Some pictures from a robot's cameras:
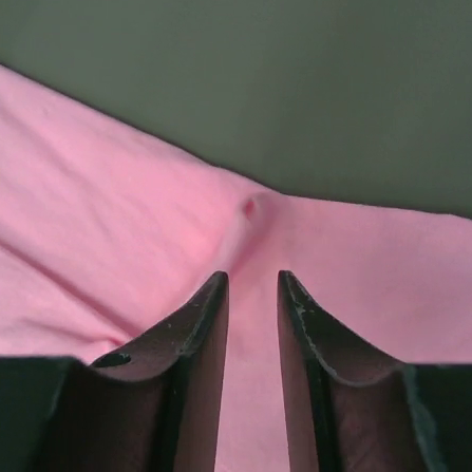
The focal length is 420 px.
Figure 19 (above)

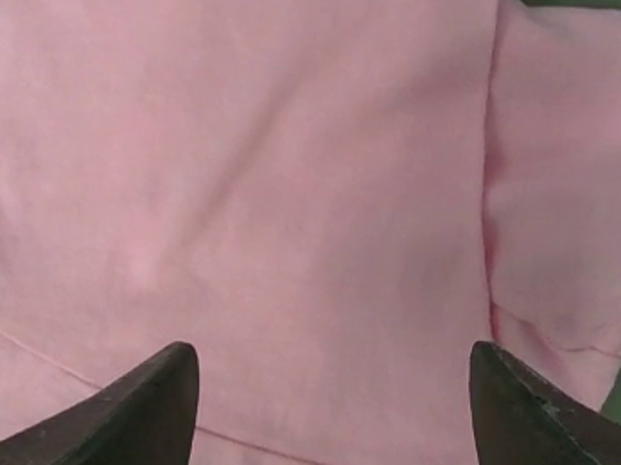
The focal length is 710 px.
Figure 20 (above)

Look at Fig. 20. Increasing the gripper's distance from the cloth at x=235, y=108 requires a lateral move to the right.
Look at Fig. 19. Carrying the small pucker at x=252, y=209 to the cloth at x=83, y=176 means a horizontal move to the left in the frame.
